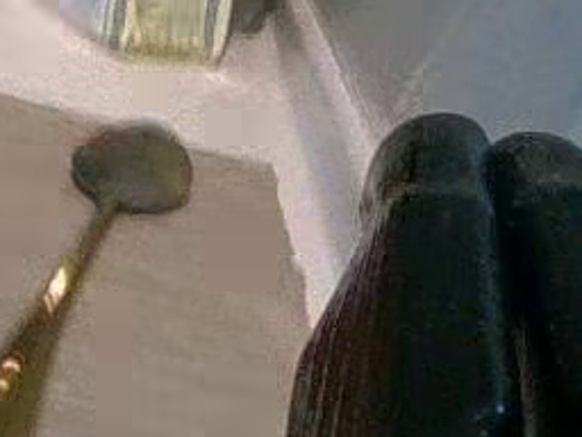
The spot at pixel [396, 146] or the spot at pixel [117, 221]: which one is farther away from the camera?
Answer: the spot at pixel [117, 221]
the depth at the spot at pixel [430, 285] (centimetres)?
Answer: about 6.8 cm
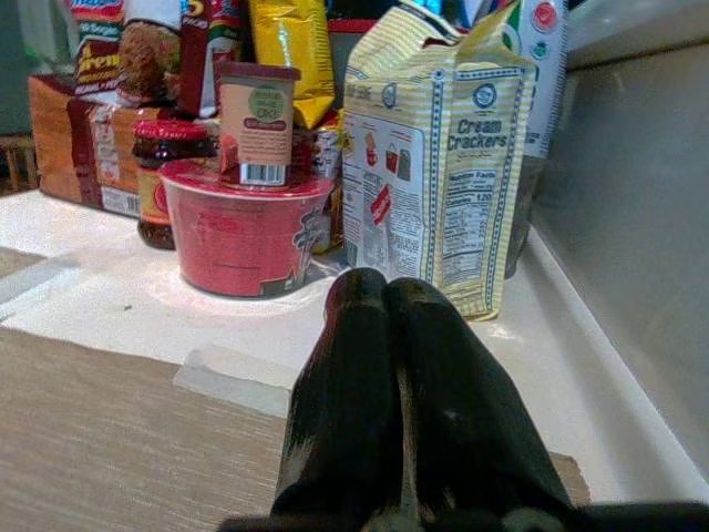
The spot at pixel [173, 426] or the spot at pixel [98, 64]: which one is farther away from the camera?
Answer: the spot at pixel [98, 64]
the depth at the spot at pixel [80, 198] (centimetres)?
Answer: about 48.0 cm
